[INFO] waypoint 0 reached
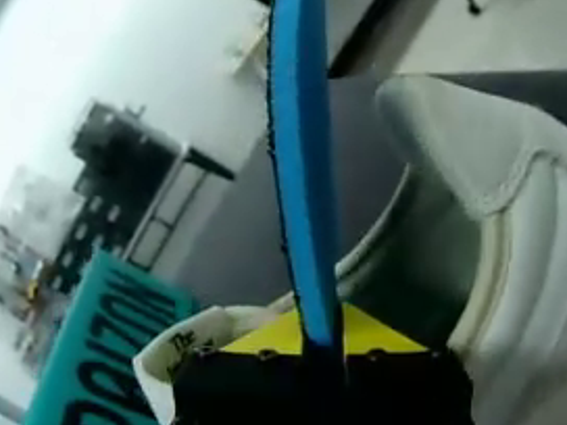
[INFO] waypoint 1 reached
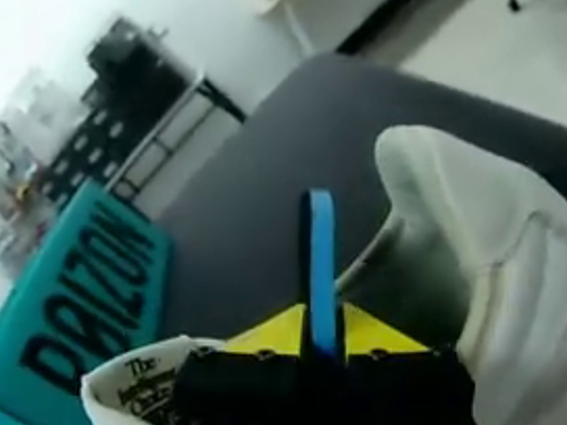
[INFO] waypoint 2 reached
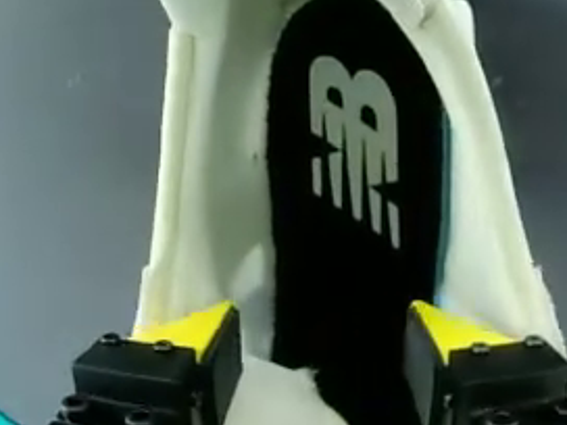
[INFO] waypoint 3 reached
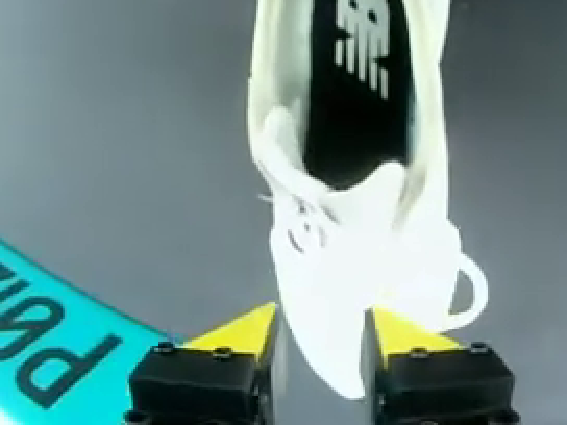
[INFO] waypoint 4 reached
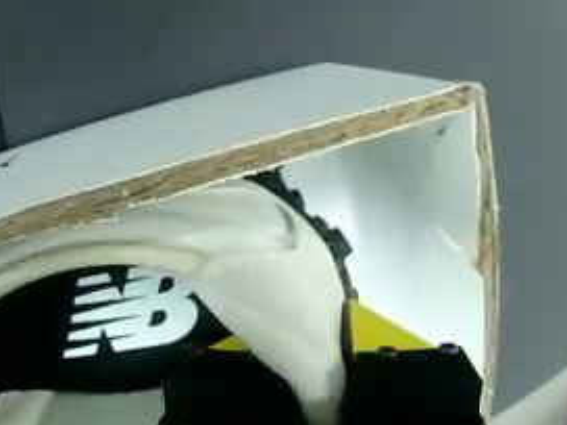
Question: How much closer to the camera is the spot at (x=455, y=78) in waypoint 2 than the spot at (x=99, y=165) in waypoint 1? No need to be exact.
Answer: 2.55 m.

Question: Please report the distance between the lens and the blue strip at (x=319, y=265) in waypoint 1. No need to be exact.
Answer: Approx. 0.12 m.

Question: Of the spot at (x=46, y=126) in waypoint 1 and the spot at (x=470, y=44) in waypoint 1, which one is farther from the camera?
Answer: The spot at (x=46, y=126) in waypoint 1.

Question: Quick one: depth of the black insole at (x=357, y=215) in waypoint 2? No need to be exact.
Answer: Approx. 0.14 m.

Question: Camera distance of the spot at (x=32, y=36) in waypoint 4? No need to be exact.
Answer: Approx. 0.15 m.

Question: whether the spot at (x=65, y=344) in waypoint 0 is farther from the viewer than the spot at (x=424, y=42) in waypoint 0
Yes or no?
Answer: No.

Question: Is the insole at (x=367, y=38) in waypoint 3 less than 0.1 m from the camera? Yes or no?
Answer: No.

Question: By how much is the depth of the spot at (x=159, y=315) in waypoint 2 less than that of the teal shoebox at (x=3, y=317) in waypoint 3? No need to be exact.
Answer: 0.23 m.

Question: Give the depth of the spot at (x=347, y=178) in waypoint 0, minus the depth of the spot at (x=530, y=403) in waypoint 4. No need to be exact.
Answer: -1.39 m.

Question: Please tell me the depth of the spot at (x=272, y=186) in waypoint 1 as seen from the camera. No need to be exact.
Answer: Approx. 0.50 m.

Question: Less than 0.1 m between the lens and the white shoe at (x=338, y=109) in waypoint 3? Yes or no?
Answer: No.

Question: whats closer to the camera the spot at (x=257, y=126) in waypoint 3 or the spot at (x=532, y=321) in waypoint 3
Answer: The spot at (x=257, y=126) in waypoint 3.

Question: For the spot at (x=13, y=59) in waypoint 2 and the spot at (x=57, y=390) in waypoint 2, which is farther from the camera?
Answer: The spot at (x=57, y=390) in waypoint 2.

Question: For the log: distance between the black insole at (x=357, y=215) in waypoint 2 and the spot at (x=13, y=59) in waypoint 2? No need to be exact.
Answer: Approx. 0.21 m.

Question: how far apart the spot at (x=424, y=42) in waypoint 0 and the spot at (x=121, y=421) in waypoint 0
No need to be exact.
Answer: Approx. 2.35 m.

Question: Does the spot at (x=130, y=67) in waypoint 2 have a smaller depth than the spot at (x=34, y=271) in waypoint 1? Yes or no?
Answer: Yes.

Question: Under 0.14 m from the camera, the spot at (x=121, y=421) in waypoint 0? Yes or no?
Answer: No.

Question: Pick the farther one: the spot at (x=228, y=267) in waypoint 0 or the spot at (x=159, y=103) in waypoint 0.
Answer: The spot at (x=159, y=103) in waypoint 0.

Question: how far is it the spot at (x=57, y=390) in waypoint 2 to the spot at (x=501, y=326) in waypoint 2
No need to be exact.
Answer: Approx. 0.28 m.

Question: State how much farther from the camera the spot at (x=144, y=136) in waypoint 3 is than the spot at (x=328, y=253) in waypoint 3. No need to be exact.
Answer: Approx. 0.13 m.

